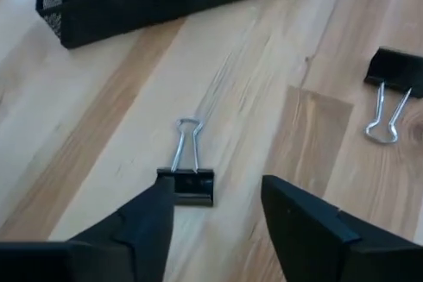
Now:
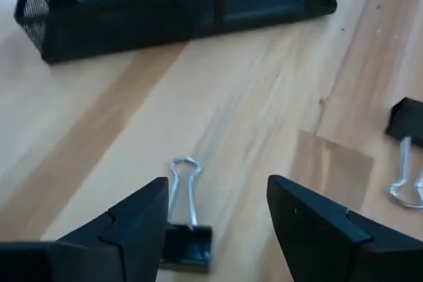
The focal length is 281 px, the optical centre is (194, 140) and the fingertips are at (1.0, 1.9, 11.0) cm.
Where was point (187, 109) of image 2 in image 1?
[189, 76]
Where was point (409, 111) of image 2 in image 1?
[384, 60]
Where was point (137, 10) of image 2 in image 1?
out of view
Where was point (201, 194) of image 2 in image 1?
[203, 143]
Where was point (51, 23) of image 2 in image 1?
[65, 12]
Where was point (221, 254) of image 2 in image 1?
[222, 191]
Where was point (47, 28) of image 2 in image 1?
[62, 17]
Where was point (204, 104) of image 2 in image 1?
[203, 71]
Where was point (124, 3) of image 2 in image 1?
out of view
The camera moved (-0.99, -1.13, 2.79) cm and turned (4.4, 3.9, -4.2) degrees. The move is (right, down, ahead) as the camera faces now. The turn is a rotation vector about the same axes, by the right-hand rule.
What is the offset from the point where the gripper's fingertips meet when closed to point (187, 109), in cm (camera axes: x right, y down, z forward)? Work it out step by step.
Same point in image 1: (189, 76)
Lens distortion: small
Without the rotation = (189, 76) rotated by (-4.4, -3.9, 4.2) degrees = (174, 97)
Disparity in x = 174 − 187 = -13 px
Pixels from centre = 174 − 194 = -20 px
Depth = (focal length × move right − pixels from centre × move ahead) ÷ disparity = (281 × (-0.99) − (-20) × 2.79) ÷ (-13) = (-278.19 − (-55.8)) ÷ (-13) = -222.39 ÷ (-13) = 17.1 cm
Right of the camera = (x − centre x) × depth ÷ focal length = (187 − 194) × 17.1 ÷ 281 = -0.4 cm
Down from the camera = (y − centre y) × depth ÷ focal length = (109 − 140) × 17.1 ÷ 281 = -1.9 cm
From the fingertips = (right, down, depth) − fingertips = (-0.4, -1.9, 17.1) − (1.0, 1.9, 11.0) = (-1.4, -3.8, 6.1) cm
Would the fingertips close on that exact spot? no
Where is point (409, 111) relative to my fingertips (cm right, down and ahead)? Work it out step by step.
Same point in image 1: (384, 60)
Lens distortion: small
Without the rotation = (384, 60) rotated by (-4.4, -3.9, 4.2) degrees = (359, 98)
Disparity in x = 359 − 409 = -50 px
Pixels from centre = 359 − 194 = 165 px
Depth = (focal length × move right − pixels from centre × move ahead) ÷ disparity = (281 × (-0.99) − 165 × 2.79) ÷ (-50) = (-278.19 − 460.35) ÷ (-50) = -738.54 ÷ (-50) = 14.8 cm
Right of the camera ≈ 11.5 cm
Down from the camera ≈ -1.6 cm
From the fingertips = (right, down, depth) − fingertips = (11.5, -1.6, 14.8) − (1.0, 1.9, 11.0) = (10.5, -3.5, 3.8) cm
Would the fingertips close on that exact spot? no
